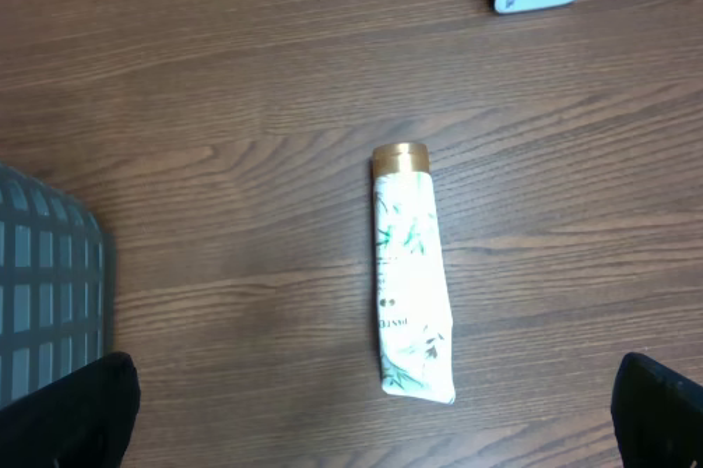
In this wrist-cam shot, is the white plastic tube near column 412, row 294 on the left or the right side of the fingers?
right
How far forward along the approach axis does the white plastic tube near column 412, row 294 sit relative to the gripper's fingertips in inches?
8.8
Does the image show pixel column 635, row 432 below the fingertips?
yes
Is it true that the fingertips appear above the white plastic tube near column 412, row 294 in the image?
no
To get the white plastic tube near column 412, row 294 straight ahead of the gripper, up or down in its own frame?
down
